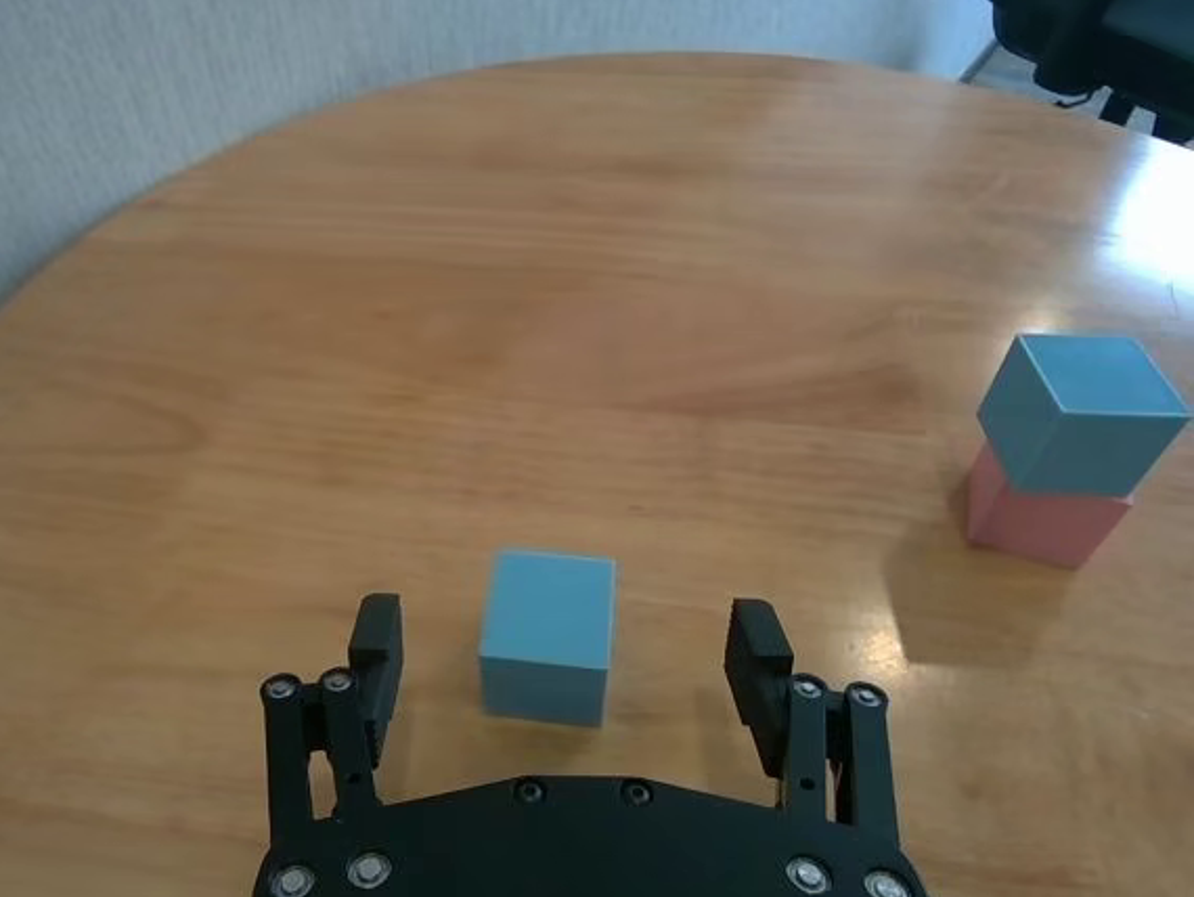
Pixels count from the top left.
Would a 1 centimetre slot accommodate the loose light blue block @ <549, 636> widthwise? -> No
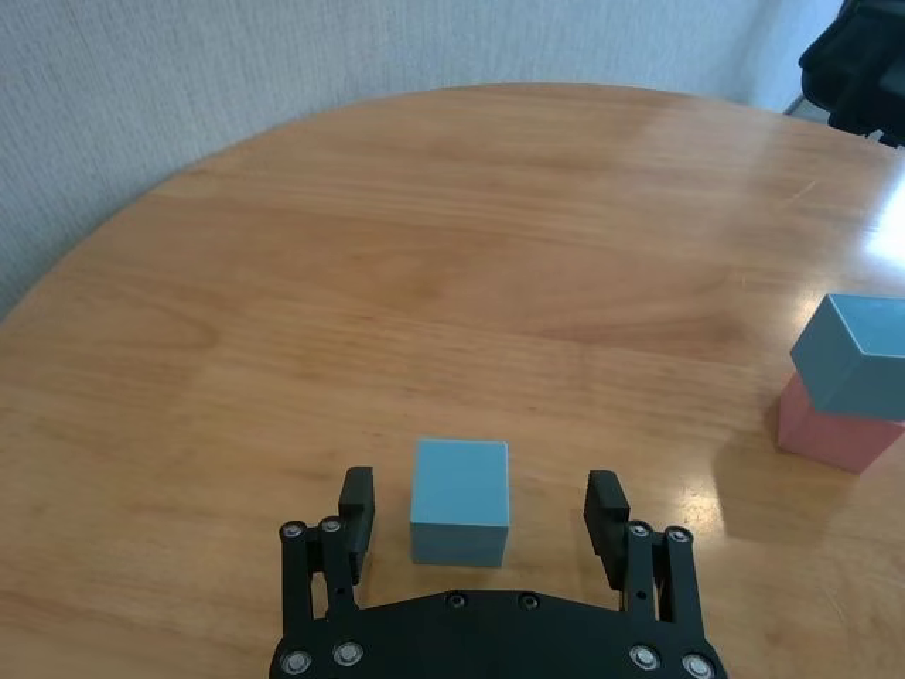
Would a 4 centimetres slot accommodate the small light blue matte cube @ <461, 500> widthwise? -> Yes
